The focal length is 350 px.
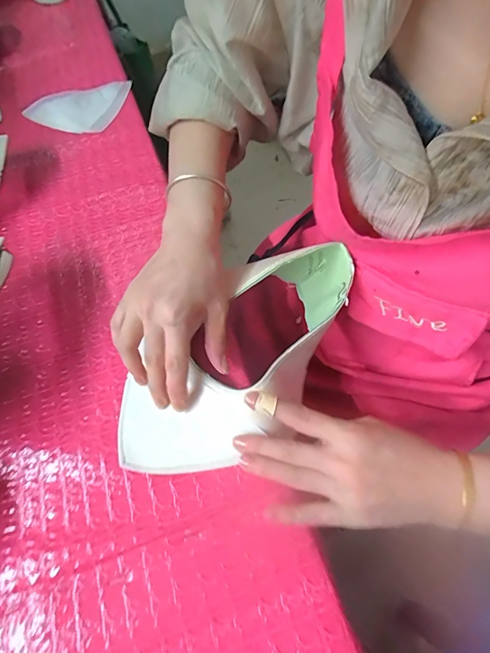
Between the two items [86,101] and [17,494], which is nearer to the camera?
[17,494]

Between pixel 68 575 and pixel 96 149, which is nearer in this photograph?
pixel 68 575

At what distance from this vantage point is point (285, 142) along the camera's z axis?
37.3 cm

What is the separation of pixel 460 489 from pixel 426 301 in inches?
5.12

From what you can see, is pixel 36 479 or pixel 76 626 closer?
pixel 76 626

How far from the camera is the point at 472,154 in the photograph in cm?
18.9

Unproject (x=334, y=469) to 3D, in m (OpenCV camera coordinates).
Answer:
(0.059, 0.095, 0.235)

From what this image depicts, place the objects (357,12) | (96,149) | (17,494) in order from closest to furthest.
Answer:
1. (357,12)
2. (17,494)
3. (96,149)

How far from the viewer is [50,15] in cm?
58.3

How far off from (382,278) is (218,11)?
23.0 centimetres

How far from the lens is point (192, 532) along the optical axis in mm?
254

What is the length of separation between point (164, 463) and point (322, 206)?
239mm

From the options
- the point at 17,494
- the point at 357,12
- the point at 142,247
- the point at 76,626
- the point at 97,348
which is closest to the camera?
the point at 357,12

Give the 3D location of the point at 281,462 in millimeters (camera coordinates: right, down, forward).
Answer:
(26, 96, 251)

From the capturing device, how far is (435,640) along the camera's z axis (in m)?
0.751

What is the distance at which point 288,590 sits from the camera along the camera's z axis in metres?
0.234

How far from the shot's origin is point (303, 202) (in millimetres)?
1419

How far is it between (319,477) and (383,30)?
248mm

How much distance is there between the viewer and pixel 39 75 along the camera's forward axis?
510 millimetres

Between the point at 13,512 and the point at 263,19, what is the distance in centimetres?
40.3

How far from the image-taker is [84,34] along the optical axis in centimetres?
56.4

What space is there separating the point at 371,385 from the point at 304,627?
0.239 meters

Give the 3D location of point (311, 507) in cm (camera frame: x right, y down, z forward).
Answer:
(4.5, 12.1, 23.6)
